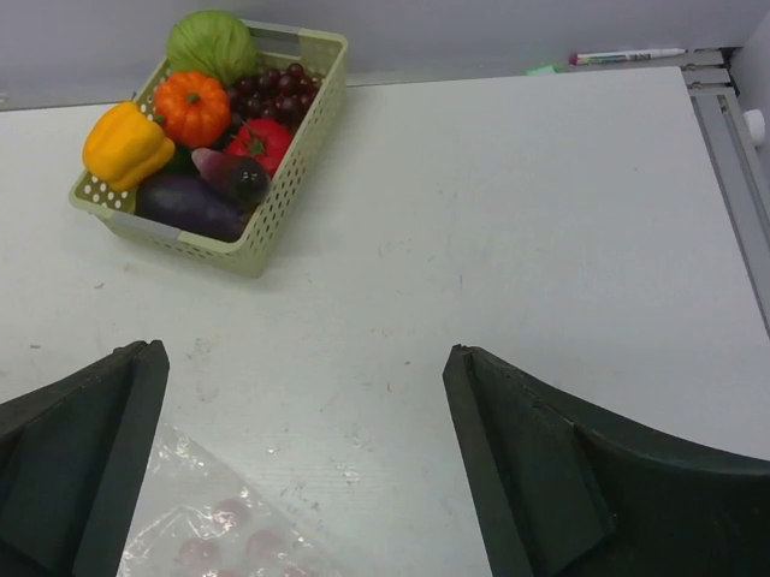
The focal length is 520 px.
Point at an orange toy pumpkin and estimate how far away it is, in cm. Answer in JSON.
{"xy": [191, 99], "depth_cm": 54.3}
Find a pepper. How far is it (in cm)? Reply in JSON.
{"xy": [128, 147], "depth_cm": 51.2}
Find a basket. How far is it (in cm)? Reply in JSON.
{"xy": [286, 45], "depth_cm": 61.5}
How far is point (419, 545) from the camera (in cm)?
42.1
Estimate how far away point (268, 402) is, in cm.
49.4
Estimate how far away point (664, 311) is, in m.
0.47
